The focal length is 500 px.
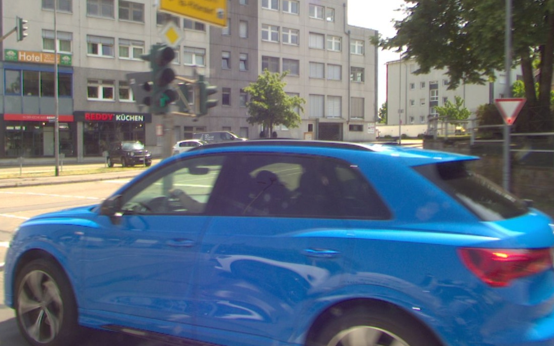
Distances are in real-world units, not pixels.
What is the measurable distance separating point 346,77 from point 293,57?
26.2ft

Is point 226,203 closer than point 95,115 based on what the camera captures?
Yes

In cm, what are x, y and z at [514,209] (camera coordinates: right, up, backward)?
(116, -17, -252)

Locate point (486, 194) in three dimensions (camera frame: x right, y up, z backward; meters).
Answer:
(1.06, -0.10, -2.59)

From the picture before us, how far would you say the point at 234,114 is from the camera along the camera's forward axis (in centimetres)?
4754

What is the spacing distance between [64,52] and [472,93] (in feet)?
194

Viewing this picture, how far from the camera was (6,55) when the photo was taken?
35.1 m

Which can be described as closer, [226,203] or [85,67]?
[226,203]

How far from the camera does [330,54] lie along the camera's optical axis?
5490 cm

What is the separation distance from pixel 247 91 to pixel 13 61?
18523mm

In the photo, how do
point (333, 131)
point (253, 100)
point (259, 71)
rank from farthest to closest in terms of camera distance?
point (333, 131) → point (259, 71) → point (253, 100)

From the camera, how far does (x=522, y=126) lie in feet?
74.4

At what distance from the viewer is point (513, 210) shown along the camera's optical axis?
8.13 feet

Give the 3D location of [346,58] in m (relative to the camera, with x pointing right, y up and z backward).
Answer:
(7.84, 12.57, -56.47)

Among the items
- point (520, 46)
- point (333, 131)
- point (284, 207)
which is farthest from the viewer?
point (333, 131)

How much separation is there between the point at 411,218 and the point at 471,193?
2.93 ft

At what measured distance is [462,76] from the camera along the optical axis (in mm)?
26194

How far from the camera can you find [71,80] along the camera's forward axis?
43.1 m

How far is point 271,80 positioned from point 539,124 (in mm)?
24635

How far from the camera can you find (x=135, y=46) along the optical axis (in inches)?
1626

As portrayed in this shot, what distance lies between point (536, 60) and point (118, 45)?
30.3m

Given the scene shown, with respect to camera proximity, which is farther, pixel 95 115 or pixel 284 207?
pixel 95 115

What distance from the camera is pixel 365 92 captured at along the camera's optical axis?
58.6 metres
